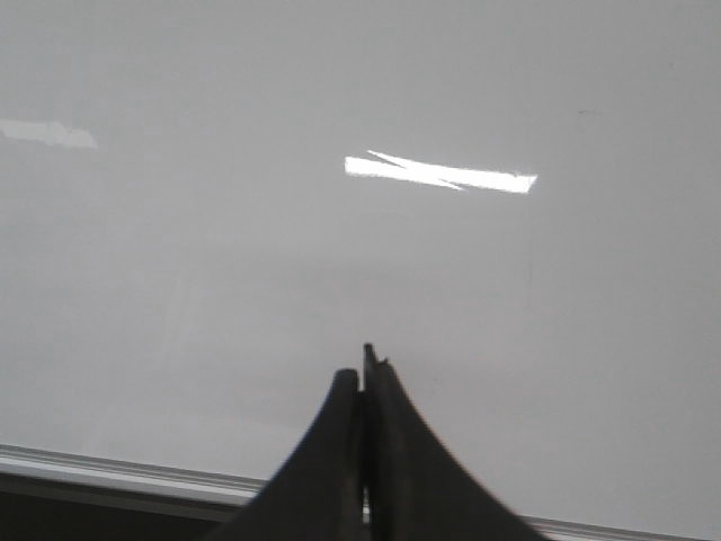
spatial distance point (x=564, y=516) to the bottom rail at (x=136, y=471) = 27.1 centimeters
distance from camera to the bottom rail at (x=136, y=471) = 35.8 centimeters
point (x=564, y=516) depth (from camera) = 34.6 centimeters
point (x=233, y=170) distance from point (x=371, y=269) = 10.3 centimeters
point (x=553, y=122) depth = 32.6 centimeters
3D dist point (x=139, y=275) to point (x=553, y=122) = 26.7 centimeters
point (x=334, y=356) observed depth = 34.5 centimeters
